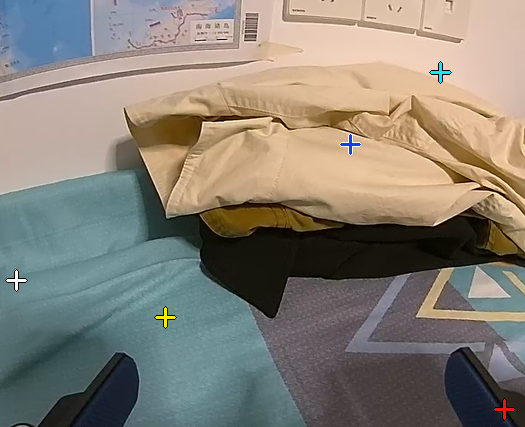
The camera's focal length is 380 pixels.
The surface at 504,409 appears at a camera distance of 7 centimeters.
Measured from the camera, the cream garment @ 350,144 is 28 centimeters away.
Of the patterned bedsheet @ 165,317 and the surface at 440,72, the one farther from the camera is the surface at 440,72.
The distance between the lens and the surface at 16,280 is 28 centimeters.
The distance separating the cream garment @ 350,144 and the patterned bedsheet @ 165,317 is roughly 19 centimeters.
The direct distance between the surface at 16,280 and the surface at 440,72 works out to 54 centimeters.
